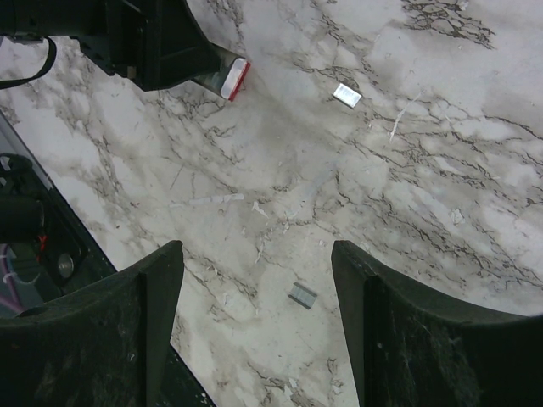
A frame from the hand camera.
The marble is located one hundred fifty-one millimetres from the end effector's fingertips.
